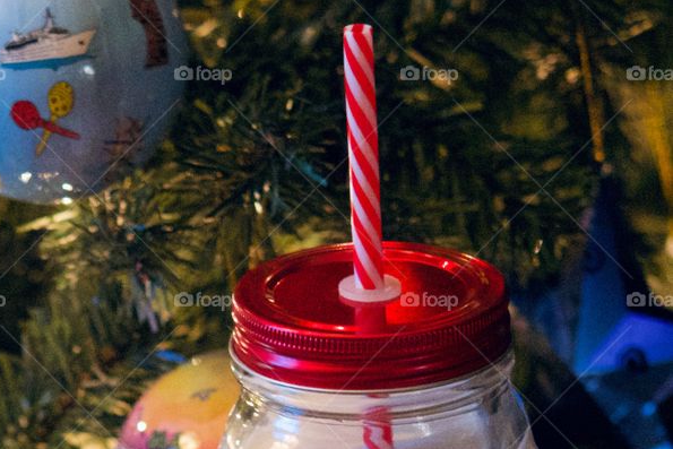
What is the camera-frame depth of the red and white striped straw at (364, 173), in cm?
85.1
